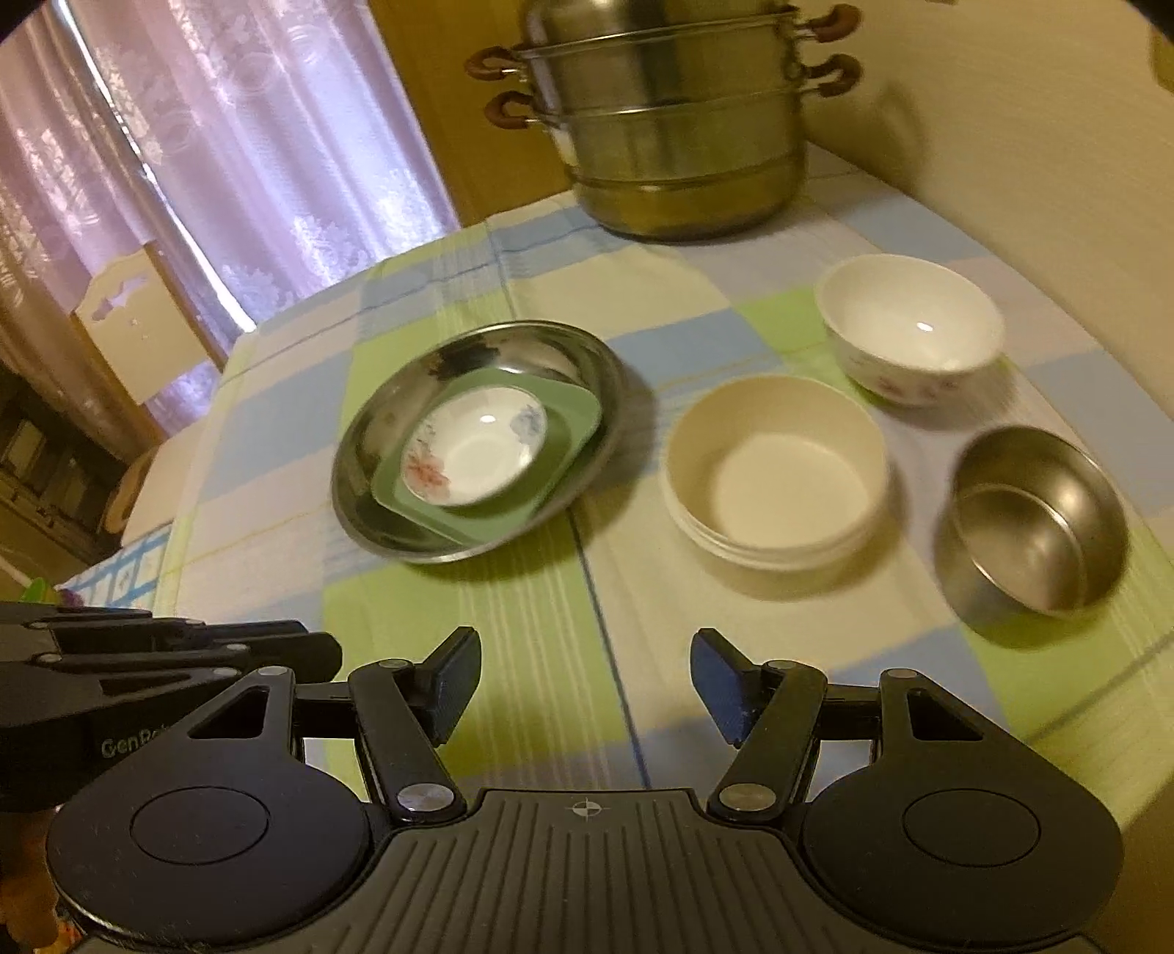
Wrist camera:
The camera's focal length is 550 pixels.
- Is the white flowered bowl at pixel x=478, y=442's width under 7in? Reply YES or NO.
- YES
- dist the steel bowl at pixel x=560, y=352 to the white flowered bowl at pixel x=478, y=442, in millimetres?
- 88mm or so.
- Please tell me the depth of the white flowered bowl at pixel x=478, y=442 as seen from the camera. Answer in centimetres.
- About 38.4cm from the camera.
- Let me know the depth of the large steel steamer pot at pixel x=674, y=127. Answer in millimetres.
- Estimated at 383mm.
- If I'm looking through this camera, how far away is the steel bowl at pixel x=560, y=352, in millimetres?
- I'd estimate 389mm.
